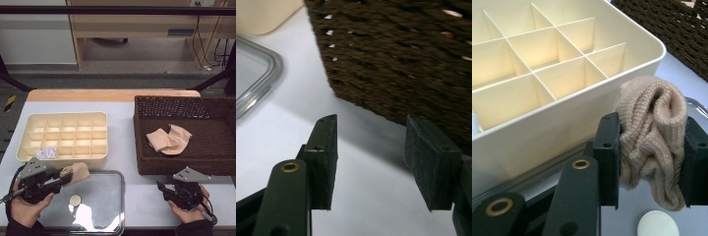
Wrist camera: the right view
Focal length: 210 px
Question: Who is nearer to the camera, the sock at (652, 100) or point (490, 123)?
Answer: the sock at (652, 100)

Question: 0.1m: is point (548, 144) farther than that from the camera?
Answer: yes

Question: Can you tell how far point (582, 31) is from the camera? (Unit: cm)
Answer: 28.3cm

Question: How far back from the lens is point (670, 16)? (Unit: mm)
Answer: 302mm

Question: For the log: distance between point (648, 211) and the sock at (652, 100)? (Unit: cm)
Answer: 12.6cm

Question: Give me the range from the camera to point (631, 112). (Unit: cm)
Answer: 9.1cm

